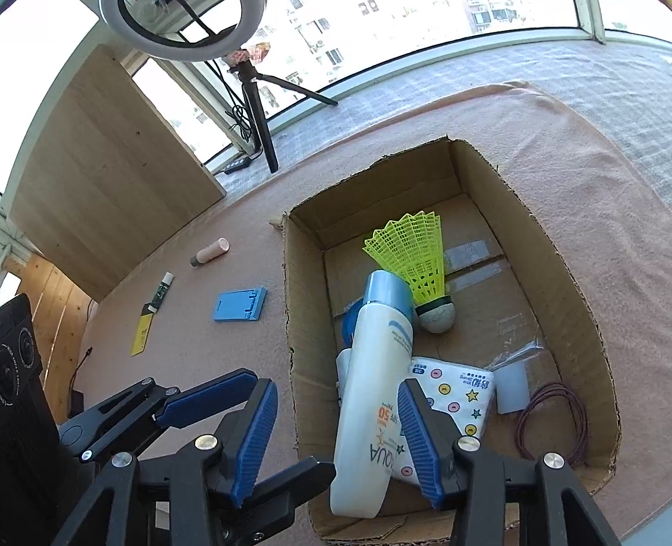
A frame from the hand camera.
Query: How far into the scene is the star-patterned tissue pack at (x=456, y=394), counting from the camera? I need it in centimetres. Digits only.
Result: 14.7
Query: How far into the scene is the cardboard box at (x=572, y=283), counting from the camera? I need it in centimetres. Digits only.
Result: 12.2
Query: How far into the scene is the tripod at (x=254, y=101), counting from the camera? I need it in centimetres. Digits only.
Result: 41.1
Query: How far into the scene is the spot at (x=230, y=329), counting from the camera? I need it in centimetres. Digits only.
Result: 31.9
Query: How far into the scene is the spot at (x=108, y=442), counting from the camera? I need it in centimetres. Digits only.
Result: 9.4
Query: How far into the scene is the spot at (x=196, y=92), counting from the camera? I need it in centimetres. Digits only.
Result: 43.1
